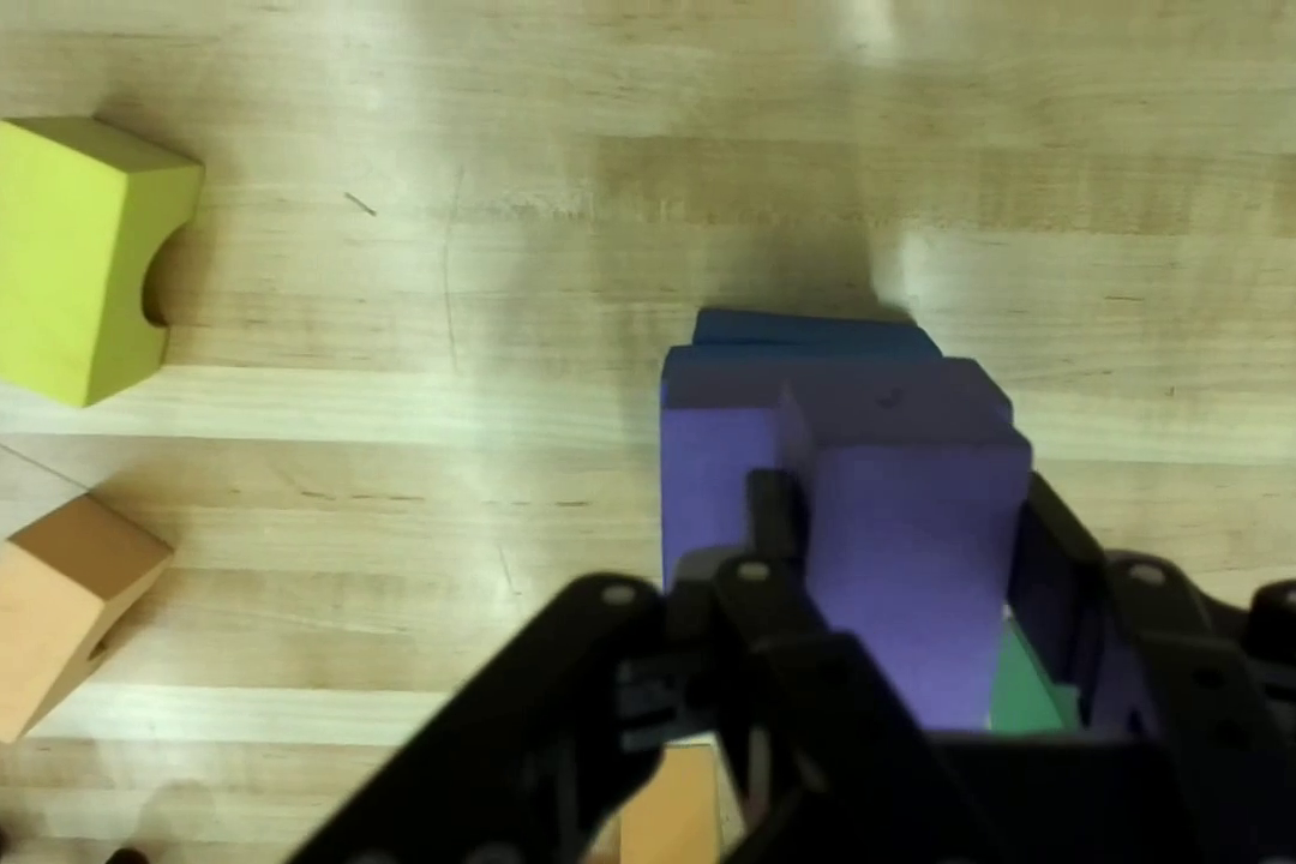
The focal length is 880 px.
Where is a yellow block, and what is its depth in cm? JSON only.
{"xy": [91, 193], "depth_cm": 24.2}
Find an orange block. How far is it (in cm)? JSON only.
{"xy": [81, 562], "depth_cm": 29.4}
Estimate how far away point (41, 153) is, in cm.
23.8
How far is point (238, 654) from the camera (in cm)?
33.9
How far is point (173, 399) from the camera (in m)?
0.303
